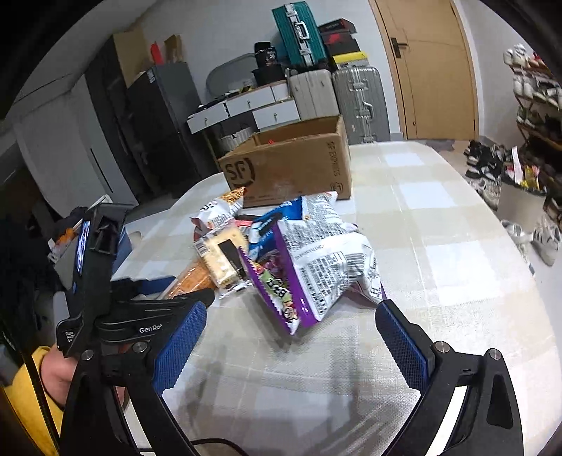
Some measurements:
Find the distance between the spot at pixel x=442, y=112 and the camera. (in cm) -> That's 149.6 cm.
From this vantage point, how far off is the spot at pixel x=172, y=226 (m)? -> Estimated at 0.466 m.
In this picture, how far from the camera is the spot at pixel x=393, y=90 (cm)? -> 153.2 cm from the camera.
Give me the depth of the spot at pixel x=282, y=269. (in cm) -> The camera is 17.9 cm from the spot at pixel x=282, y=269.
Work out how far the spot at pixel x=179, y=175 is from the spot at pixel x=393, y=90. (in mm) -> Around 2395 mm.
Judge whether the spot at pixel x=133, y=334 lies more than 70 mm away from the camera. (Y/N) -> Y.
